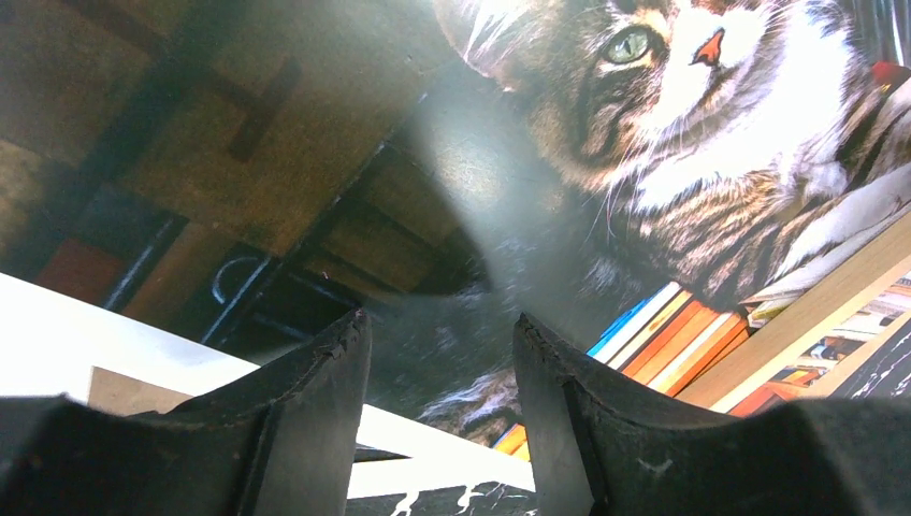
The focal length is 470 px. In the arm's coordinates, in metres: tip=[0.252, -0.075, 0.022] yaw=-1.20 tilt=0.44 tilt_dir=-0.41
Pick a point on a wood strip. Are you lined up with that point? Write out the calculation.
Wood strip: at (878, 263)
Going straight down, the gripper lands at: (433, 304)
Gap right in the image ~ 0.222 m
Gap up in the image ~ -0.025 m (as if seen from straight overhead; perspective puts the point's pixel above the landing spot)
Image right, in the arm's axes = (cos(yaw), sin(yaw)) = (cos(-1.20), sin(-1.20)) = (0.362, -0.932)
Image up, in the arm's axes = (-sin(yaw), cos(yaw)) = (0.932, 0.362)
Move = gap right * image right + gap up * image up = 0.222 * (0.362, -0.932) + (-0.025) * (0.932, 0.362) = (0.057, -0.216) m
Goal = tip + move = (0.252, -0.075) + (0.057, -0.216) = (0.309, -0.291) m
Distance to move = sqrt(0.057**2 + (-0.216)**2) = 0.223 m
Lined up (within 0.02 m)? 0.223 >= 0.02, so no
